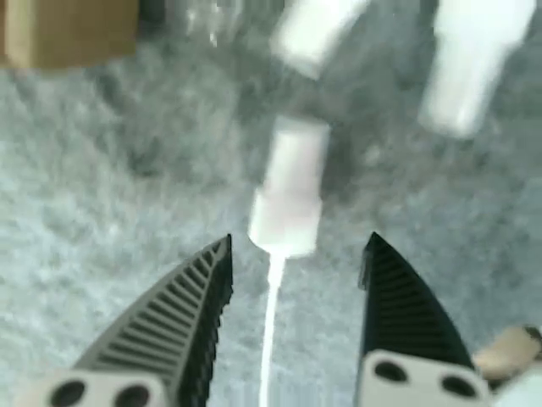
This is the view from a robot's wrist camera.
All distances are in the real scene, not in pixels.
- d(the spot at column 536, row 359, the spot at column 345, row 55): 15.7 cm.
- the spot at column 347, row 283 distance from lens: 15.4 cm.
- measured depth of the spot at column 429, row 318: 8.7 cm.
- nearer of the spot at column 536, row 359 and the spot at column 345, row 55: The spot at column 345, row 55.
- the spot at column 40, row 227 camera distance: 14.7 cm.
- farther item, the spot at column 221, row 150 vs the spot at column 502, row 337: The spot at column 502, row 337.
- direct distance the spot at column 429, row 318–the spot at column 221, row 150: 8.4 cm.
